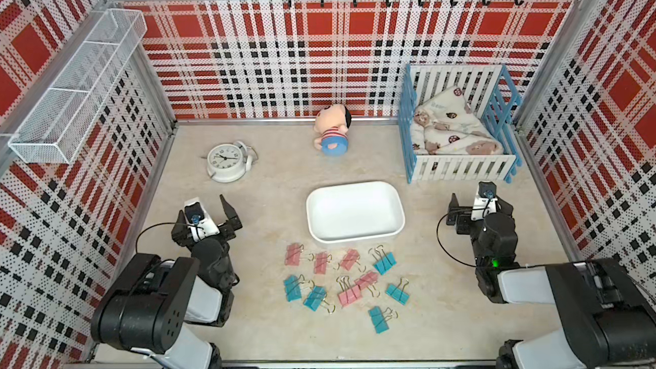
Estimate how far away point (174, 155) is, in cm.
116.0
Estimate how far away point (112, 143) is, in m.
0.967
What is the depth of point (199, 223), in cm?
73.6
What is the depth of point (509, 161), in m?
1.020
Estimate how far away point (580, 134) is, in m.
0.988
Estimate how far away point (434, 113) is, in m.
1.173
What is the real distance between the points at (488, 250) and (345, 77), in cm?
68.0
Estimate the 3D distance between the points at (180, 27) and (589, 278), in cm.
105.2
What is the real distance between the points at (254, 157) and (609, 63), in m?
0.951
